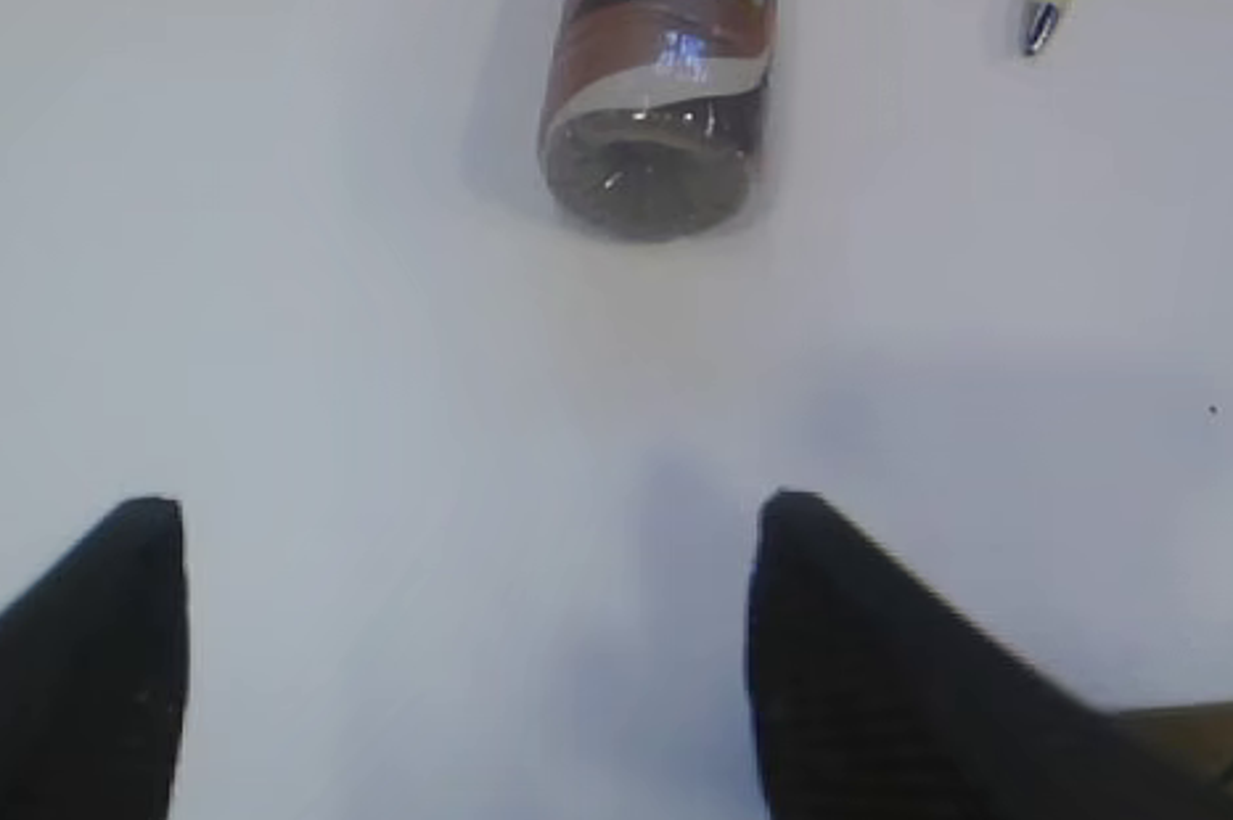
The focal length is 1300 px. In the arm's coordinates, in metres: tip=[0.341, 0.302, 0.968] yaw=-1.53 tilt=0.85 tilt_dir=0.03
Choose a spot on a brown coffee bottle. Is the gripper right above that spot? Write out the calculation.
Brown coffee bottle: pixel (662, 56)
Spot straight below the gripper: (440, 790)
Error right in the image ≈ 0.053 m
Error up in the image ≈ 0.161 m
Image right, in the arm's axes = (cos(yaw), sin(yaw)) = (cos(-1.53), sin(-1.53)) = (0.041, -0.999)
Image up, in the arm's axes = (-sin(yaw), cos(yaw)) = (0.999, 0.041)
Move = error right · image right + error up · image up = 0.053 · (0.041, -0.999) + 0.161 · (0.999, 0.041) = (0.163, -0.046) m
Target = tip + move = (0.341, 0.302) + (0.163, -0.046) = (0.504, 0.256) m
Length of the move = √(0.163² + (-0.046)²) = 0.169 m
Lined up (within 0.02 m)? 0.169 ≥ 0.02, so no
